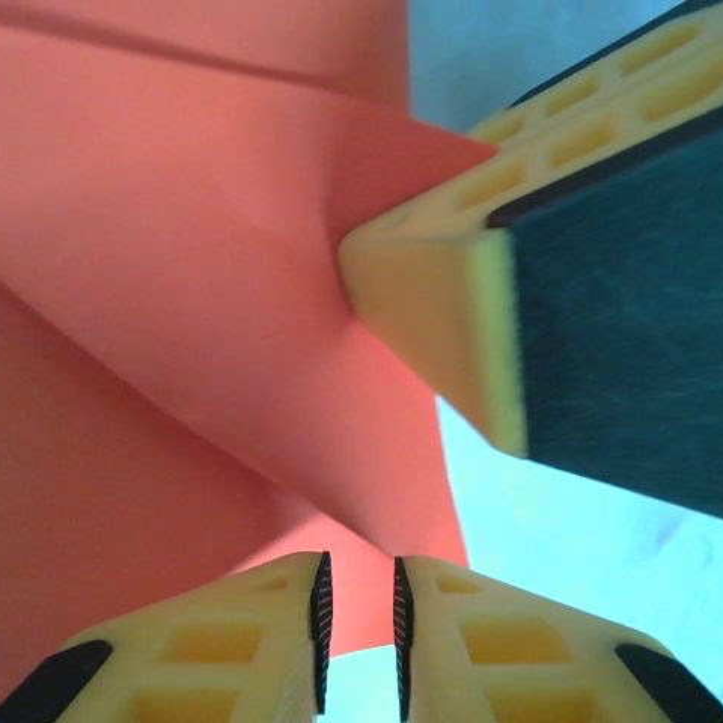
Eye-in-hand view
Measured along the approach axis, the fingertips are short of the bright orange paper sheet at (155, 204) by 0.7 inches.
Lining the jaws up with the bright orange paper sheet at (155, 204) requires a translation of 1.2 inches left and 2.2 inches up.
